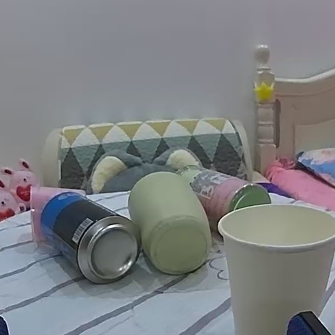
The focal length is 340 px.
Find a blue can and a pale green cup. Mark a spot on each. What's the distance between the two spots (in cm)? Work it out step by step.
Blue can: pixel (93, 238), depth: about 28.2 cm
Pale green cup: pixel (169, 224), depth: about 29.3 cm
Difference across the image: about 6.6 cm
Depth difference = 29.3 - 28.2 = 1.1 cm
Total distance = sqrt(difference across the image^2 + depth difference^2) = sqrt(6.6^2 + 1.1^2) = 6.7 cm
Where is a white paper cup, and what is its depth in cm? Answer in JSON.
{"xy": [279, 279], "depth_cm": 16.1}
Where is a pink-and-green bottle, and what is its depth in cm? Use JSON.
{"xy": [224, 191], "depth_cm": 35.4}
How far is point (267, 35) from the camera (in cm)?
117.5
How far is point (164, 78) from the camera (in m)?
1.243
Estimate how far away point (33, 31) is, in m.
1.170
